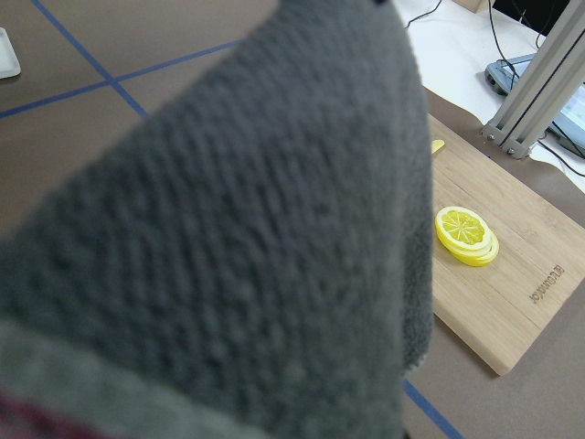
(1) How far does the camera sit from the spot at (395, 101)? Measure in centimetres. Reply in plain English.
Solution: Close to 10.1 cm.
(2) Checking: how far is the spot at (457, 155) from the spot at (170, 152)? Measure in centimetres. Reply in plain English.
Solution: It's about 53.8 cm.
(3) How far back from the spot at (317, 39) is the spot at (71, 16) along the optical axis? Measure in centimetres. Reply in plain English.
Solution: The gap is 55.3 cm.
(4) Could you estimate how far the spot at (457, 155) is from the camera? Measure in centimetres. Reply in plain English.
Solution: The spot at (457, 155) sits about 55.8 cm away.
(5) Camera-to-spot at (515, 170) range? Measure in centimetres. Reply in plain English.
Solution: Close to 57.5 cm.
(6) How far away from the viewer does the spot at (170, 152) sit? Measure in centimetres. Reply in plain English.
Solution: It's about 8.2 cm away.
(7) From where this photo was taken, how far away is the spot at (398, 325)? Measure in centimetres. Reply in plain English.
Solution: I'd estimate 10.8 cm.
